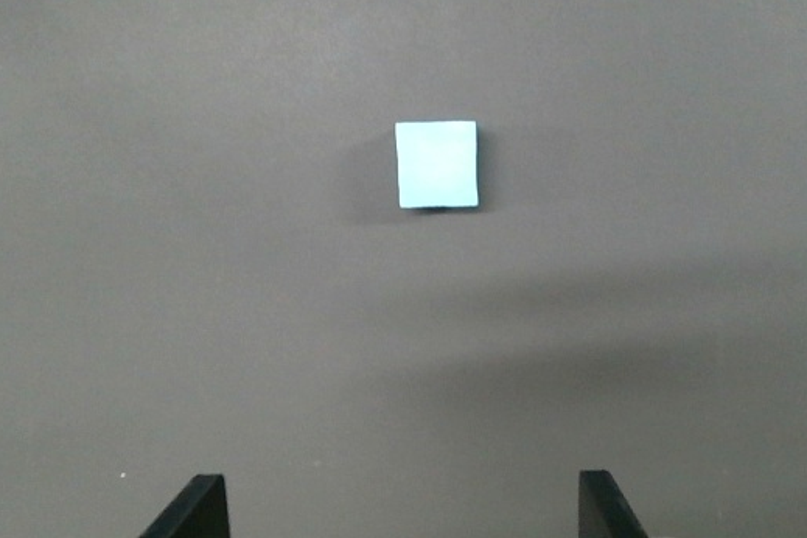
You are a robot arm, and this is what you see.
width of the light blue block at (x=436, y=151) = 57 millimetres.
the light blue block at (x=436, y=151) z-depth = 442 millimetres.
